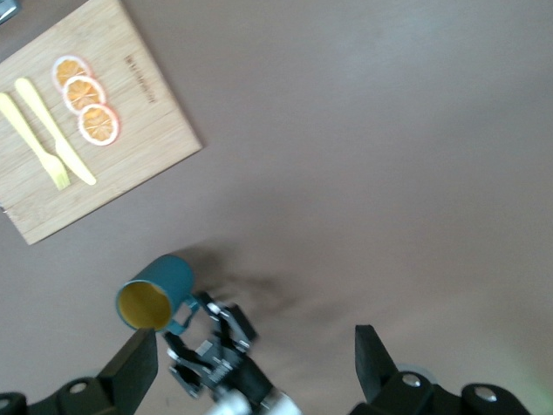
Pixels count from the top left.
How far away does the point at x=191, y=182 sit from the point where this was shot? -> about 499 mm
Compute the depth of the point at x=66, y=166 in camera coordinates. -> about 487 mm
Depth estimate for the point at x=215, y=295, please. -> about 540 mm
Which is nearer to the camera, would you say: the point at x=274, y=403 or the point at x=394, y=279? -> the point at x=274, y=403
